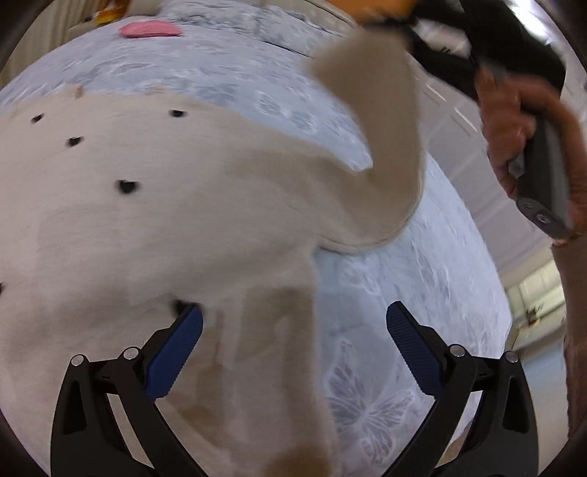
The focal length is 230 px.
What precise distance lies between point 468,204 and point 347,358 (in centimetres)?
162.3

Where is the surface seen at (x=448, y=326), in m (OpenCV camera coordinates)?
(0.228, 0.128, 0.255)

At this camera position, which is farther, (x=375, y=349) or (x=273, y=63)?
(x=273, y=63)

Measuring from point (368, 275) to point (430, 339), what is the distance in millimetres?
163

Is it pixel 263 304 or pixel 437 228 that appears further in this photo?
pixel 437 228

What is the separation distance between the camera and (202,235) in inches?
6.25

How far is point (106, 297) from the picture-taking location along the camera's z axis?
0.338 ft

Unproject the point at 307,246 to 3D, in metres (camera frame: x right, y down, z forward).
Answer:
(0.014, 0.008, 0.202)

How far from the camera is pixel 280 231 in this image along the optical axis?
0.19 metres

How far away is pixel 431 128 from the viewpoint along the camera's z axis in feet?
4.73

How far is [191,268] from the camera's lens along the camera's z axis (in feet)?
0.47

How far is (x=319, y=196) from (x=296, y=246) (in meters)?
0.08

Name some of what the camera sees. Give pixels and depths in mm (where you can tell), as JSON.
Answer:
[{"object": "dark grey handle", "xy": [542, 176]}, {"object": "cream sweater", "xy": [147, 228], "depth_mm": 141}]

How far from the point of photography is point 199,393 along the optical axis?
103mm

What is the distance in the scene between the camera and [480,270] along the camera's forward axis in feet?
1.46

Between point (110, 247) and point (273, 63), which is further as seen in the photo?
point (273, 63)

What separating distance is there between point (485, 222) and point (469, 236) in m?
0.97

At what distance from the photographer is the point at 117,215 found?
0.13 m
